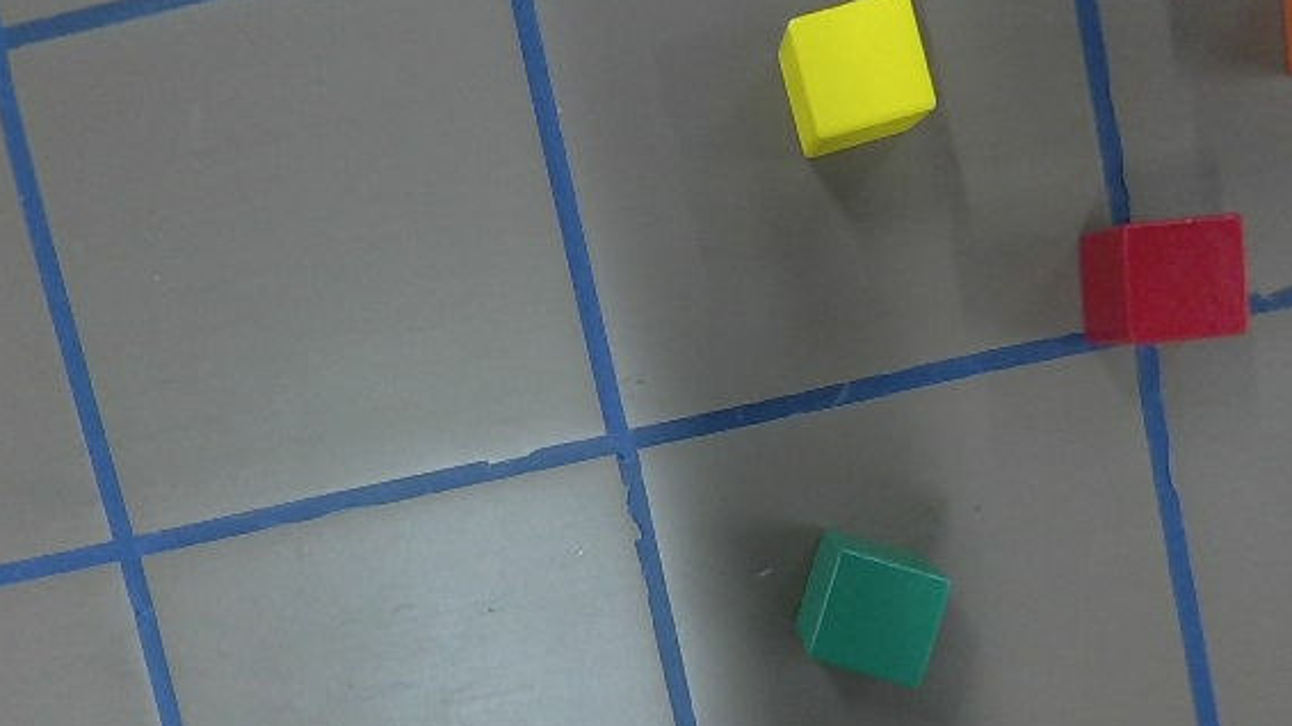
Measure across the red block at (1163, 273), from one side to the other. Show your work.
True size ≈ 4.7 cm
Opposite edges: (1159, 222), (1169, 338)
Size in pixels = √((1169 - 1159)² + (338 - 222)²) = 116 px
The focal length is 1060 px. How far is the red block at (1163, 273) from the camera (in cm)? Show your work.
Distance = focal length · true size / size in pixels = 1060 · 4.7 / 116 = 42.9 cm
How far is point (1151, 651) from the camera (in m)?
0.494
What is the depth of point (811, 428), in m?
0.488
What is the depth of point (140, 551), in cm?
50.0
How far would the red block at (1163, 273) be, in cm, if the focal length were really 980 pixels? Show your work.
Distance = focal length · true size / size in pixels = 980 · 4.7 / 116 = 39.7 cm
